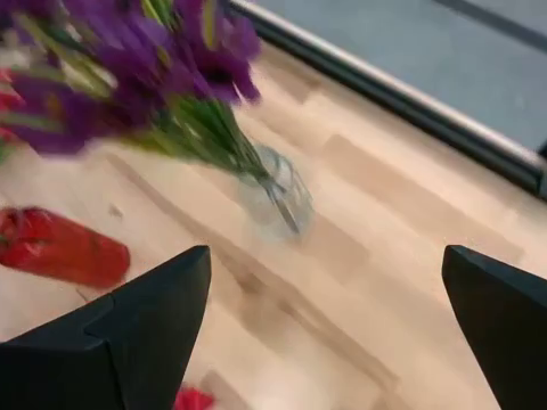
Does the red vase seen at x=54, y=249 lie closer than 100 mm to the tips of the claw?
no

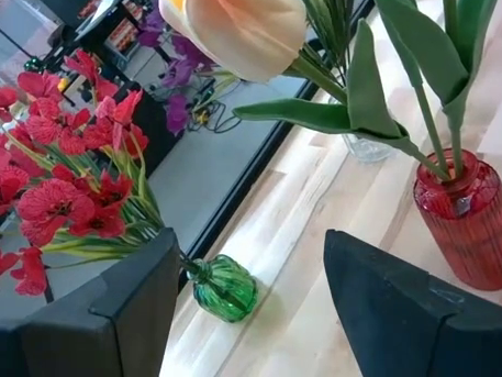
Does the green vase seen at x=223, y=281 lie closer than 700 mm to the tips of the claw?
yes

